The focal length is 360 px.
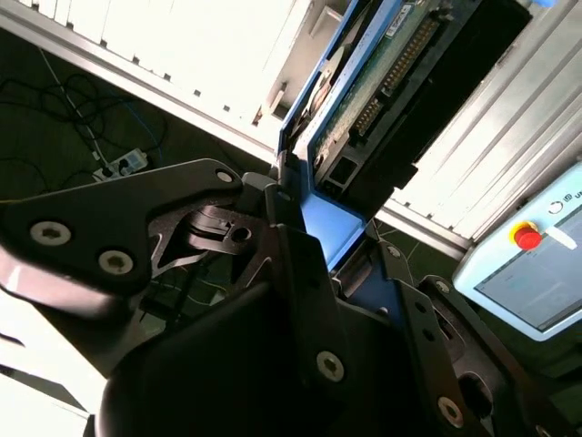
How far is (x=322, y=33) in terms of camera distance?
39.1 centimetres

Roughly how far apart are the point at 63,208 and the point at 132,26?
0.419m

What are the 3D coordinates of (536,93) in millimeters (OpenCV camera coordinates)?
(293, -146, 422)

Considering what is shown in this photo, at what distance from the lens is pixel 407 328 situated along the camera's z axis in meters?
0.088

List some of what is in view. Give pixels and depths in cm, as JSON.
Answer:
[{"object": "red button", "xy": [527, 237], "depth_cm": 46.1}, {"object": "disk", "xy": [386, 76], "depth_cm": 11.2}]

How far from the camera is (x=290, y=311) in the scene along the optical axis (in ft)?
0.243

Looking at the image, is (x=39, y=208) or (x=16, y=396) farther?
(x=16, y=396)

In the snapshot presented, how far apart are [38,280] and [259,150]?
424mm

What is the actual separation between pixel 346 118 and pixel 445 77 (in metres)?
0.037

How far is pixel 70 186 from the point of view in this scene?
1452 mm

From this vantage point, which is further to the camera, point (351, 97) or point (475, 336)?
point (351, 97)

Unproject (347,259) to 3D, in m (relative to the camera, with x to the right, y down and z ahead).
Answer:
(0.022, 0.016, 0.137)

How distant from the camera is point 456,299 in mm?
117

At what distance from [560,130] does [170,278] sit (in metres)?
1.521

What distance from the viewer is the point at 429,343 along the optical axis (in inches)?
3.38

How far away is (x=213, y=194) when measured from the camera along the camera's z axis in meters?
0.101

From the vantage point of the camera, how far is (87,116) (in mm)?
1315

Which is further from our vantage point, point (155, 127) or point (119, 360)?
point (155, 127)
